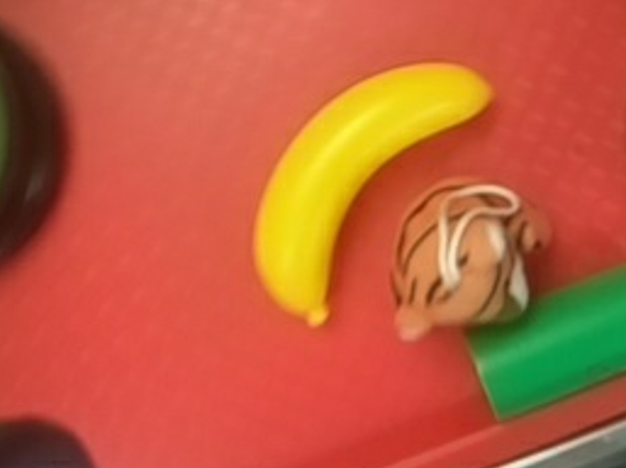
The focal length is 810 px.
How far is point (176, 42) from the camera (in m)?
0.25
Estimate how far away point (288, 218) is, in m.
0.23
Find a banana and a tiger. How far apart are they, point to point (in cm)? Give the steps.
Banana: at (388, 113), depth ≈ 23.2 cm
Tiger: at (468, 235), depth ≈ 20.4 cm
Offset in the image plane ≈ 3.9 cm
Depth offset = 23.2 - 20.4 = 2.8 cm
Distance = sqrt(offset in the image plane^2 + depth offset^2) = sqrt(3.9^2 + 2.8^2) = 4.8 cm
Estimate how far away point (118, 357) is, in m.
0.25
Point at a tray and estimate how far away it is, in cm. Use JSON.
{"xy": [247, 430], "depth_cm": 25.0}
